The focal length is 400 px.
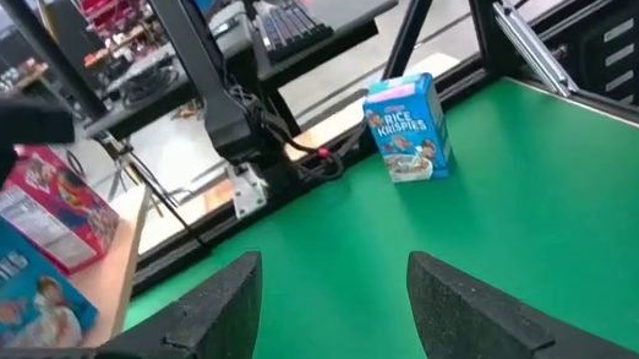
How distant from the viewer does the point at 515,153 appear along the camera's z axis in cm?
46.5

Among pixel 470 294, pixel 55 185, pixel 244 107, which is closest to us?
pixel 470 294

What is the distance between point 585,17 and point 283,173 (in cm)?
48.4

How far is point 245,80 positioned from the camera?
3.078 ft

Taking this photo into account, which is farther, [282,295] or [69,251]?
[282,295]

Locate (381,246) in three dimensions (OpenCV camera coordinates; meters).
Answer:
(0.068, 0.075, 0.444)

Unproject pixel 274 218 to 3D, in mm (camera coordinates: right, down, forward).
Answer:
(-66, 57, 572)

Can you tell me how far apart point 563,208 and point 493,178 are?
8.3cm

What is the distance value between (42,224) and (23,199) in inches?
1.22

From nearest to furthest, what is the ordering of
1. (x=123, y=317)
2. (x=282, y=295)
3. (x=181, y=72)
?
(x=123, y=317), (x=282, y=295), (x=181, y=72)

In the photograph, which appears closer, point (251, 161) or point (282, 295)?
point (282, 295)

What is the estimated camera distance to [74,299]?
0.295m

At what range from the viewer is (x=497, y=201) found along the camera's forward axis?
424mm

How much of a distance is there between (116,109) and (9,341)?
78.7 cm

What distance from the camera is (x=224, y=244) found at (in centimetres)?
57.5

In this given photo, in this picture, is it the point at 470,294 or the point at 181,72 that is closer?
the point at 470,294

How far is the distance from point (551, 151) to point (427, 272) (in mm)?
423

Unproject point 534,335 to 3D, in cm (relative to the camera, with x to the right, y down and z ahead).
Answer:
(3.4, 2.5, 6.3)

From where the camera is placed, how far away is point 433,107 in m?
0.441

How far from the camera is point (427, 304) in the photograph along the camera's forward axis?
0.091 meters

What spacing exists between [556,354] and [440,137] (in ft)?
1.372

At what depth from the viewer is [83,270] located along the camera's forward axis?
38.7cm

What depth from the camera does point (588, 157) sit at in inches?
16.46
